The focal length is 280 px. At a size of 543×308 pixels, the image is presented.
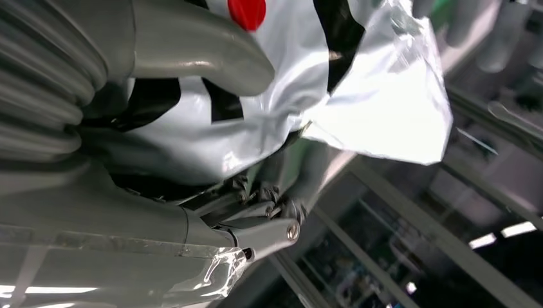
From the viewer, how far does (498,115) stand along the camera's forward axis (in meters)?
2.088

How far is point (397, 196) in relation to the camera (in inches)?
91.07

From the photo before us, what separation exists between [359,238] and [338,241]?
19.0 centimetres

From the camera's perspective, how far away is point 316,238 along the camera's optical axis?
2521 mm

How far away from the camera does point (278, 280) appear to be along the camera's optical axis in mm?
2501

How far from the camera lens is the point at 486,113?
2158 millimetres

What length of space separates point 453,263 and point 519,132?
3.536 ft

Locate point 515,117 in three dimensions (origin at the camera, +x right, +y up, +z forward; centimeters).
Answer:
(178.3, 26.5, 201.0)

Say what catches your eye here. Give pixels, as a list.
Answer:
- parcel (359, 96)

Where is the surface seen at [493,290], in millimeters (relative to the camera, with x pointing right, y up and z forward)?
(1497, -917, 1840)

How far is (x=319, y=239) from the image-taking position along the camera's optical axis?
8.253 feet

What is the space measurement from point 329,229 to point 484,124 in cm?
152.6

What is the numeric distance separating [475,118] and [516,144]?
1.107 ft

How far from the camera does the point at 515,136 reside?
2.053 meters

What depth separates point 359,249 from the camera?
2.285m
